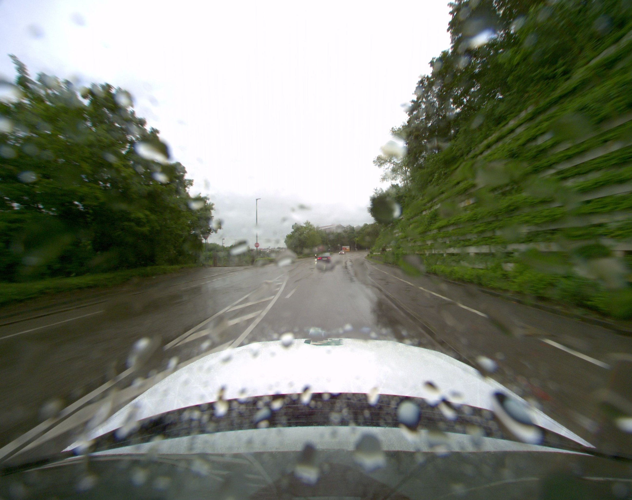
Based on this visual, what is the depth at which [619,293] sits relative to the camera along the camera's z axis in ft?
13.2

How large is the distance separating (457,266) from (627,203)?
5.20 m

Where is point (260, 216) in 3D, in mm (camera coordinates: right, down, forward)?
(-7591, -3980, 29799)

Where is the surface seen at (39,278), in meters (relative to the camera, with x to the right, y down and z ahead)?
(-8.71, 0.93, 7.33)

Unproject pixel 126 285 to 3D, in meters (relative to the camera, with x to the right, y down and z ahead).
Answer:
(-7.65, 1.43, 9.33)

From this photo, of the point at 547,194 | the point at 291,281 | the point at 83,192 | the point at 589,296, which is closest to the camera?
the point at 589,296

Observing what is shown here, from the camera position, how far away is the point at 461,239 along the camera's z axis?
10.4 m

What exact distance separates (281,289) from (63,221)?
313 inches

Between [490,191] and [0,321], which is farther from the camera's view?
[490,191]

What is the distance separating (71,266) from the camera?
385 inches

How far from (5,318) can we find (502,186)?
14.9m

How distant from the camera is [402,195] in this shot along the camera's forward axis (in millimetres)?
29303

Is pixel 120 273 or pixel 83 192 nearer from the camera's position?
pixel 83 192

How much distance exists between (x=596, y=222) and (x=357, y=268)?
14.8 metres

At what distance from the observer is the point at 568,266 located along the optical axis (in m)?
4.73

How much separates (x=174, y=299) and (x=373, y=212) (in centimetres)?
3195

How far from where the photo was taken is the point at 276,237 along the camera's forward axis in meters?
30.3

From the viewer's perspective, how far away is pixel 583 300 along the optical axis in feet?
14.4

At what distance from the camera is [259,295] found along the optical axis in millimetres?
7885

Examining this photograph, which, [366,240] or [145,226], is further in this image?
[366,240]

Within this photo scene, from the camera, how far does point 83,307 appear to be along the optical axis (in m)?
6.34

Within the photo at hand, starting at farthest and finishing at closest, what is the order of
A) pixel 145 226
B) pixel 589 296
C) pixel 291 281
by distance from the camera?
pixel 291 281, pixel 145 226, pixel 589 296

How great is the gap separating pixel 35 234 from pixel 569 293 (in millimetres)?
15576
